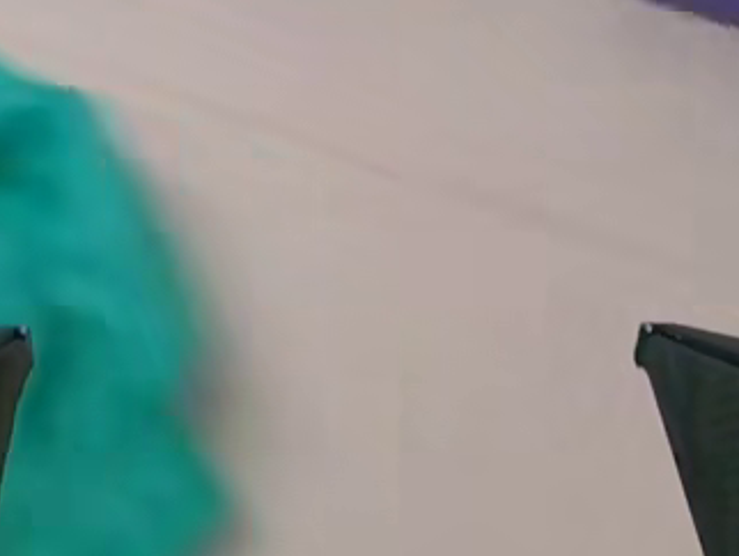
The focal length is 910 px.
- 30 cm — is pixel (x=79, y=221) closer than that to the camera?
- Yes
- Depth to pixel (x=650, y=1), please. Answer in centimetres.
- It's about 45.1 cm away.
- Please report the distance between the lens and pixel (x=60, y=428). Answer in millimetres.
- The camera is 196 mm from pixel (x=60, y=428).
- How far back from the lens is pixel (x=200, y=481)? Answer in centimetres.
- Looks like 20.1 cm.
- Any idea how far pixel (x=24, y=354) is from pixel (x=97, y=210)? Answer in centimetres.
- Roughly 15.3 cm.
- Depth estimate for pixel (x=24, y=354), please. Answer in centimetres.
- Around 9.7 cm.
